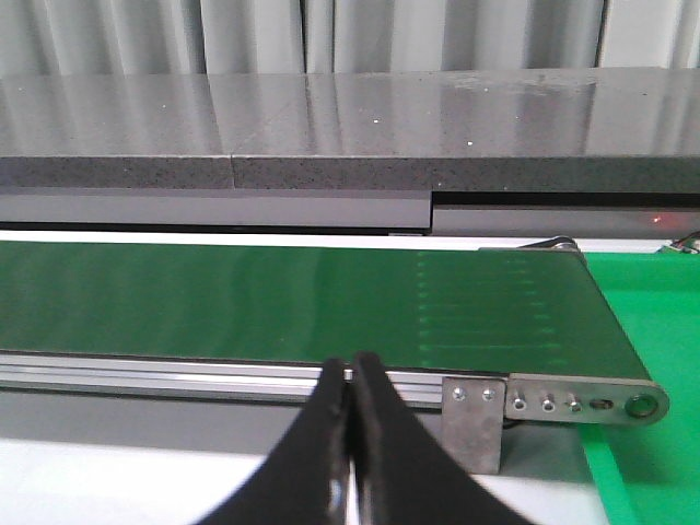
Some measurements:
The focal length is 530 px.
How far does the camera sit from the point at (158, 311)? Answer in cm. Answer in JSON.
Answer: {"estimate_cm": 35.9}
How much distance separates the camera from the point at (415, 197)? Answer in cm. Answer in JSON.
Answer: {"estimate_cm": 58.9}
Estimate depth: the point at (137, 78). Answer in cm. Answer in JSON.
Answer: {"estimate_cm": 106.4}
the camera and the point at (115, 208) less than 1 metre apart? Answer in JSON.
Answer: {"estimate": true}
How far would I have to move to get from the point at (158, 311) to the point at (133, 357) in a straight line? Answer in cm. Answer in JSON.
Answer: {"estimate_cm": 4.8}
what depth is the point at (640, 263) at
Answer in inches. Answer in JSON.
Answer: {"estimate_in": 18.6}
